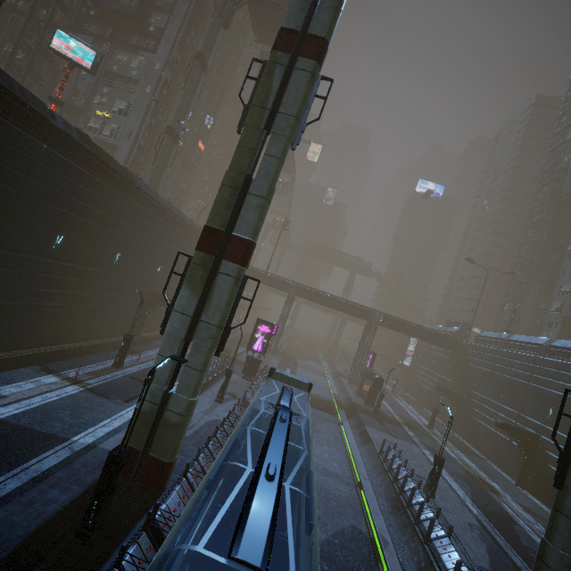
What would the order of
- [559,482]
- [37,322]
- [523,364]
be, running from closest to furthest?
[559,482]
[37,322]
[523,364]

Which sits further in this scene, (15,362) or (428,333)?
(428,333)

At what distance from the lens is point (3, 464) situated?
9648 millimetres

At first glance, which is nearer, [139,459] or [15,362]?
[139,459]

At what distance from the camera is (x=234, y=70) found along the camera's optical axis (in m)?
49.7

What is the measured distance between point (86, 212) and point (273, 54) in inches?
605

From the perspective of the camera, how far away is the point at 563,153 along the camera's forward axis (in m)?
52.5

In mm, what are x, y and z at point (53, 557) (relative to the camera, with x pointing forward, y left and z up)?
(7508, 6112, -7144)

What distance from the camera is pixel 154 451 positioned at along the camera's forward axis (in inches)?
426

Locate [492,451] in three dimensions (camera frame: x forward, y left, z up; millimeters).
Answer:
(30359, -22058, -17694)

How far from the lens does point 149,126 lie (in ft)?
116

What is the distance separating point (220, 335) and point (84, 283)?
15587mm

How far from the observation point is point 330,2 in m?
12.0

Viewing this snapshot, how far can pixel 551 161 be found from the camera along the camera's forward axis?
2192 inches

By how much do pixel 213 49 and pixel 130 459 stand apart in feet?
134

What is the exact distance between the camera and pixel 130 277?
25.8 m

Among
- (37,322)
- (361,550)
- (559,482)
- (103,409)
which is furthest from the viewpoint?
(37,322)

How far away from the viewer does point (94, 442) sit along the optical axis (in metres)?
12.2

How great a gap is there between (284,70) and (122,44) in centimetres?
3664

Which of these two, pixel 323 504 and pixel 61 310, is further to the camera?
pixel 61 310

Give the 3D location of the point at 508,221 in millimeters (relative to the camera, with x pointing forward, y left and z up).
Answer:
(72250, -56332, 16143)

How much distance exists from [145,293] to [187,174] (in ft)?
85.9

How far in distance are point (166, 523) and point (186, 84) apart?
37.6 m
